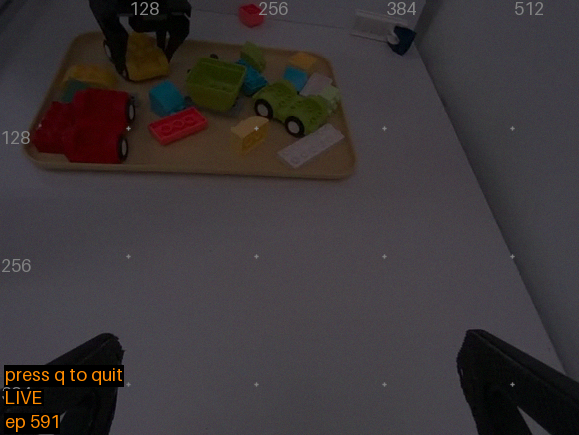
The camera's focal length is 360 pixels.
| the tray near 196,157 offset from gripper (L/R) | 11 cm to the left. |
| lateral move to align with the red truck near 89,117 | 22 cm to the left. |
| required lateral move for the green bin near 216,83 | Left. |
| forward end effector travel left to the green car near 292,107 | 42 cm. |
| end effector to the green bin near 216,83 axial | 43 cm. |
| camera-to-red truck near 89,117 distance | 39 cm. |
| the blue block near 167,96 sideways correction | 15 cm to the left. |
